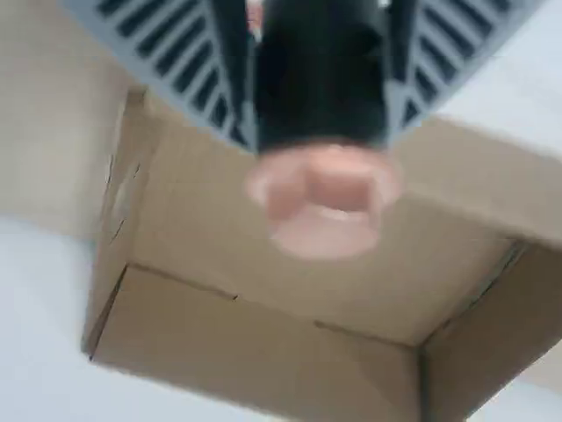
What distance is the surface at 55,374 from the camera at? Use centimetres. Approx. 26.3 cm
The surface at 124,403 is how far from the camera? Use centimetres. Approx. 24.7 cm
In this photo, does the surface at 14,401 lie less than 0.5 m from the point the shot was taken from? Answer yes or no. Yes
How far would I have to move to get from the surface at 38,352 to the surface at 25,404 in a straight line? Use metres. Approx. 0.037 m
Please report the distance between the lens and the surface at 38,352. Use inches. Approx. 10.9 in
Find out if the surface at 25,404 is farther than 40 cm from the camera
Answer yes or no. No
